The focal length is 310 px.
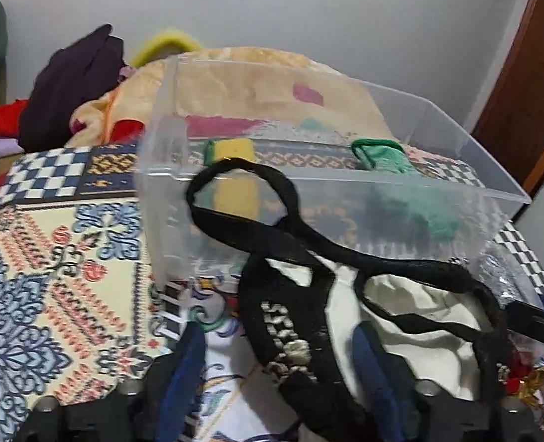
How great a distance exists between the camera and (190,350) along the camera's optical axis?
0.091 m

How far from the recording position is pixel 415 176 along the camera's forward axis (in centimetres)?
13.8

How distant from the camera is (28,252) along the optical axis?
0.490 ft

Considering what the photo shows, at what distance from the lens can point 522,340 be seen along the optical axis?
0.422 feet

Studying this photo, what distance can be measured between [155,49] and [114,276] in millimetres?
1452

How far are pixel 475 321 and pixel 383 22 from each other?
1788mm

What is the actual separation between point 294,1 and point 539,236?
1584 millimetres

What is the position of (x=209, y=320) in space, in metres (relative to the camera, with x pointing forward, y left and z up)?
(0.146, 0.032, -0.049)

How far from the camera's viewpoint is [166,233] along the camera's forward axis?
0.415ft

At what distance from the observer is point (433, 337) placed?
10.9 centimetres

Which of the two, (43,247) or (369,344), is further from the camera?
(43,247)

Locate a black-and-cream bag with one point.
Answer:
[380, 327]

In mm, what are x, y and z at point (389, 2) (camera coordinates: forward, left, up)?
(1276, -623, 1221)

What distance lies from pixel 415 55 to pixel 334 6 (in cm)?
61.8

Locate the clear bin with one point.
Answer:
[454,128]

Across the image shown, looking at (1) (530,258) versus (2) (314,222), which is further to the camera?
(1) (530,258)

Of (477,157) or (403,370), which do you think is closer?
(403,370)

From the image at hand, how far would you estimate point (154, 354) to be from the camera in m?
0.126

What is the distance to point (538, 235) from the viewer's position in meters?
0.980
